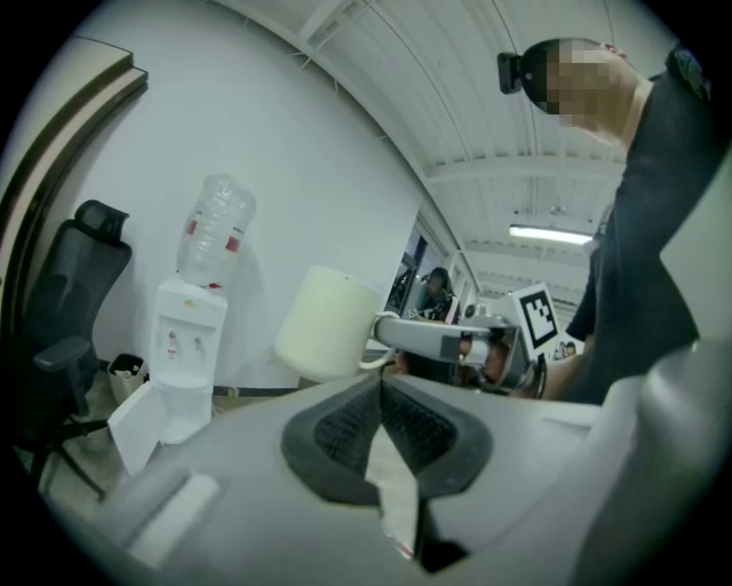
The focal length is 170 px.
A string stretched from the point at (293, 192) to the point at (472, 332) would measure one hundred thirty-one centimetres.
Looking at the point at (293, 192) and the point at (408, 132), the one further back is the point at (408, 132).
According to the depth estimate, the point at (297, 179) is one hundred three centimetres from the camera.
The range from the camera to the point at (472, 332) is fourteen centimetres.
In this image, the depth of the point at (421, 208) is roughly two hundred thirty-seven centimetres.
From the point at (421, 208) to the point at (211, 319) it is two hundred sixty-five centimetres.
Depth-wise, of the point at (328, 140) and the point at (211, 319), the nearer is the point at (211, 319).
